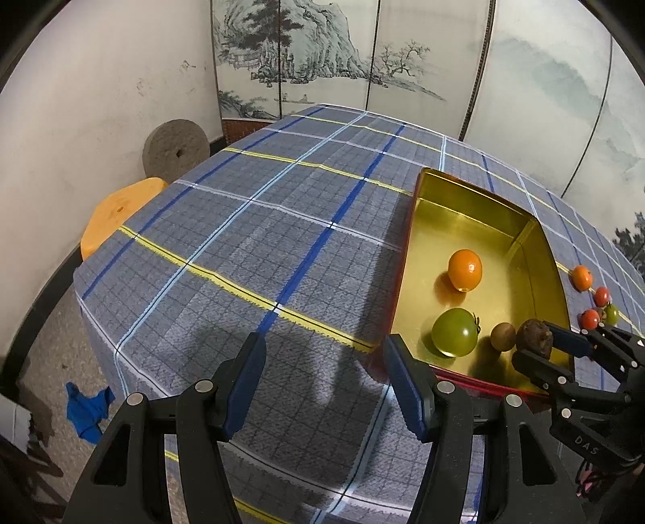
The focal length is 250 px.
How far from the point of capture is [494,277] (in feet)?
0.727

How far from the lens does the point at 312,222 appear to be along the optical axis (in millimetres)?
253

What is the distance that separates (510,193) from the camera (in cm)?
34.8

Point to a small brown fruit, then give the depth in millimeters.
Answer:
(502, 336), 158 millimeters

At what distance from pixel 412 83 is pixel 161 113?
1.320m

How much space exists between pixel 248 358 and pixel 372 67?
1.198 metres

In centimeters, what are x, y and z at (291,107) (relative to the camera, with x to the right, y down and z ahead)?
(-17.4, -89.4, 111.8)

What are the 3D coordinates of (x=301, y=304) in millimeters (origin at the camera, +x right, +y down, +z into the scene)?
(-17, 25, 193)

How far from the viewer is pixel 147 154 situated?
98.0cm

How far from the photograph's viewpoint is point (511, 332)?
0.509 feet

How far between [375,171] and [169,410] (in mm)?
351

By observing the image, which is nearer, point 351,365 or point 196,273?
point 351,365

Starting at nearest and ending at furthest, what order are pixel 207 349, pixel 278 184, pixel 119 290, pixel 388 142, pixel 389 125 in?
pixel 207 349 → pixel 119 290 → pixel 278 184 → pixel 388 142 → pixel 389 125

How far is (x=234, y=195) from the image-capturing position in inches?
10.95

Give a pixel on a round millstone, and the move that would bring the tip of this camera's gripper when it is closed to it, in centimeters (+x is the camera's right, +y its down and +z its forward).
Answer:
[175,149], offset (-86.1, -75.5, 99.8)

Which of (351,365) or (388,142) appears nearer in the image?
(351,365)

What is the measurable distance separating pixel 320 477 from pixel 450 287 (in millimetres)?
191

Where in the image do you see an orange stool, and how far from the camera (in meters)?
(116, 210), 0.509 meters

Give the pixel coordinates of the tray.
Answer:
[542,258]

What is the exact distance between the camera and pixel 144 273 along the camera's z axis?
0.200m

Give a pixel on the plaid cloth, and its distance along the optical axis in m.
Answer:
[241,241], 0.230 m

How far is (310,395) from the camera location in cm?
15.0
